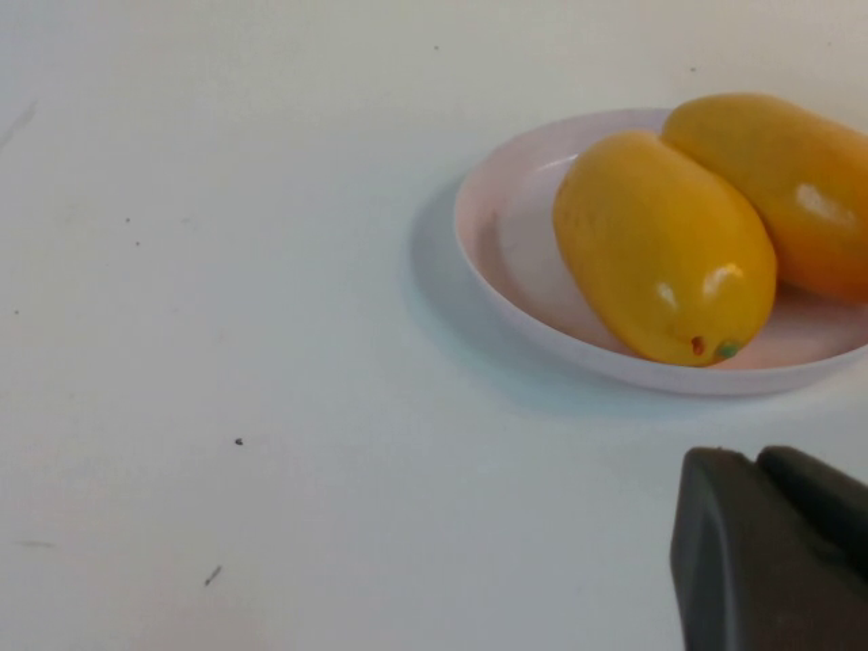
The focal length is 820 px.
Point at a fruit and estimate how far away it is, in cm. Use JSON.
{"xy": [667, 251], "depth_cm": 26.2}
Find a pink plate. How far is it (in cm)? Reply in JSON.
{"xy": [811, 338], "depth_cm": 29.3}
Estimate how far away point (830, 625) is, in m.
0.074
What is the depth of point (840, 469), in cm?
26.2
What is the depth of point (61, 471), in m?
0.268
